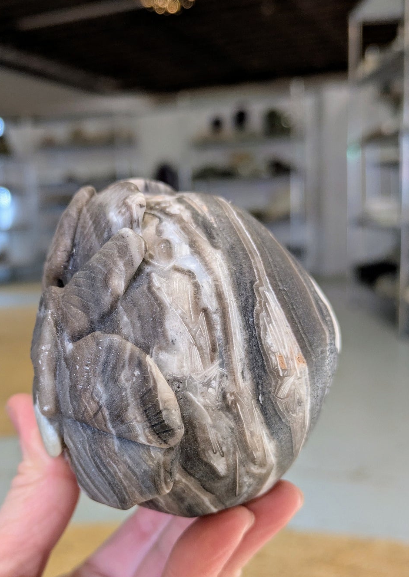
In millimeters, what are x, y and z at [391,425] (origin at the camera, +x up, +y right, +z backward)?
(-466, 633, -2146)

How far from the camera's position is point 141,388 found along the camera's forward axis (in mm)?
671

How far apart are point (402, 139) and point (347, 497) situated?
2518mm

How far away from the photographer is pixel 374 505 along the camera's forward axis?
155 cm

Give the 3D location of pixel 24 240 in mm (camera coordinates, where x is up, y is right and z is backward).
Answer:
(595, -2248, -7980)

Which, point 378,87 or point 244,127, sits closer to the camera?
point 378,87

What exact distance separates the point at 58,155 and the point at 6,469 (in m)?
6.76

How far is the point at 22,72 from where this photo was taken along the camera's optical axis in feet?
27.5

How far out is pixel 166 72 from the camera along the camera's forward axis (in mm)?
9046

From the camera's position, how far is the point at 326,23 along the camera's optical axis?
281 inches

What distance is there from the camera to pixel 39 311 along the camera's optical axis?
82 centimetres

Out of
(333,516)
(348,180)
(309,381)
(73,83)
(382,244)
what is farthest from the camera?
(73,83)

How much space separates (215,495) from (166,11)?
232 inches

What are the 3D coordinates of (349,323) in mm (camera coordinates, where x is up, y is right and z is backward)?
(-230, 922, -4082)

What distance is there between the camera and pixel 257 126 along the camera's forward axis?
7.13 m

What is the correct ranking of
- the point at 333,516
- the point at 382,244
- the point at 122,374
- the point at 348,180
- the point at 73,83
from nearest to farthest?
the point at 122,374 < the point at 333,516 < the point at 348,180 < the point at 382,244 < the point at 73,83

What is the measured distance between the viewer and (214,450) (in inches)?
28.9

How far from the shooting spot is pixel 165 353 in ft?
2.34

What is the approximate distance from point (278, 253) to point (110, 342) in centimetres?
28

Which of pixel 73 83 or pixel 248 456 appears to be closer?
pixel 248 456

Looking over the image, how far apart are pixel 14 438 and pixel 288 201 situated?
506cm

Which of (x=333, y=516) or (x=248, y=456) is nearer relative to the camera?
(x=248, y=456)

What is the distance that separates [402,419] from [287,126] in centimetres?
502
